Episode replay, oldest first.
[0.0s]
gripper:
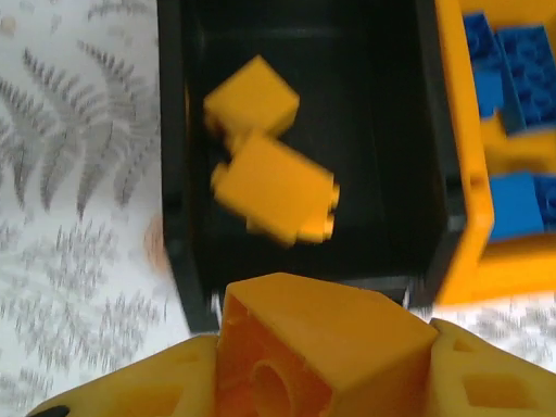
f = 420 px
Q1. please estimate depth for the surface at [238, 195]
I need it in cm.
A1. 17.6 centimetres

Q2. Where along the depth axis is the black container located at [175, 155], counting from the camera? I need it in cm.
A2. 16.5 centimetres

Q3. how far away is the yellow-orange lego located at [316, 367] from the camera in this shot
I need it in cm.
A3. 6.6 centimetres

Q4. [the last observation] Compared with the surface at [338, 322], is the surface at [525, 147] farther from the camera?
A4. Yes

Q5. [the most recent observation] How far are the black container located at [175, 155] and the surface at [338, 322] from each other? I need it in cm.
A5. 10.7 centimetres

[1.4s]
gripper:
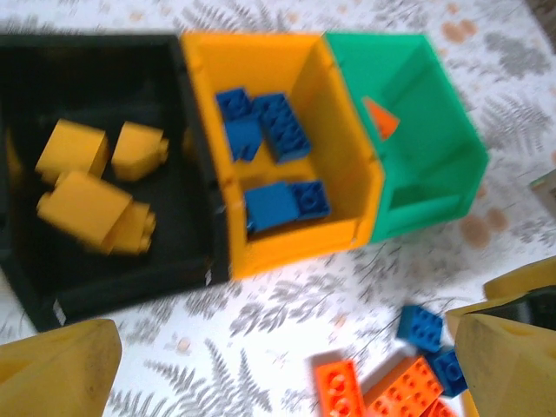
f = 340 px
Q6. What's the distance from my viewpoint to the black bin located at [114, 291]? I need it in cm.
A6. 20.9 centimetres

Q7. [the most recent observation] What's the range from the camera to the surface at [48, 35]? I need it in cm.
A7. 21.2 centimetres

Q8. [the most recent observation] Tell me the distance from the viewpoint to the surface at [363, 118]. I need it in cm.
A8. 26.8 centimetres

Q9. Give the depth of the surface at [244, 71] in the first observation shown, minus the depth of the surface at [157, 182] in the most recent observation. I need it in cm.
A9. -6.2 centimetres

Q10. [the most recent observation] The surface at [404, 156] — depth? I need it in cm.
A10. 37.1 centimetres

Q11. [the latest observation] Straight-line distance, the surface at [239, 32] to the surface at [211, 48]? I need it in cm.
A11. 13.2 centimetres

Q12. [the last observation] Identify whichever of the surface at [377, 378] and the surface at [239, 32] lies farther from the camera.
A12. The surface at [239, 32]

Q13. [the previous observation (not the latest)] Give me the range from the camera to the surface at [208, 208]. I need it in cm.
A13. 22.2 centimetres

